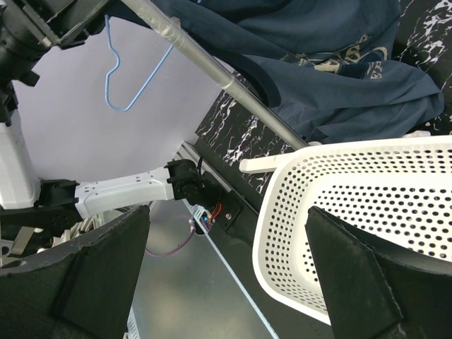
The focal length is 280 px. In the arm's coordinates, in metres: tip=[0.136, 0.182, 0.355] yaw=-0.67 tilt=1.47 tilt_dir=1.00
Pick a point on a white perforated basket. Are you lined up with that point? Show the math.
White perforated basket: pixel (388, 187)
Going straight down, the gripper lands at: (409, 285)
Error right in the picture ~ 0.017 m (measured parallel to the ground, though from here the point appears left of the landing spot)
Error up in the picture ~ 0.138 m
Picture right, in the arm's axes = (cos(yaw), sin(yaw)) = (cos(-0.67), sin(-0.67)) = (0.784, -0.621)
Picture up, in the arm's axes = (-sin(yaw), cos(yaw)) = (0.621, 0.784)
Move = error right * picture right + error up * picture up = 0.017 * (0.784, -0.621) + 0.138 * (0.621, 0.784) = (0.099, 0.098) m
Goal = tip + move = (0.136, 0.182) + (0.099, 0.098) = (0.235, 0.280) m
Length of the move = sqrt(0.099**2 + 0.098**2) = 0.139 m
Lined up (within 0.02 m)? 0.139 >= 0.02, so no
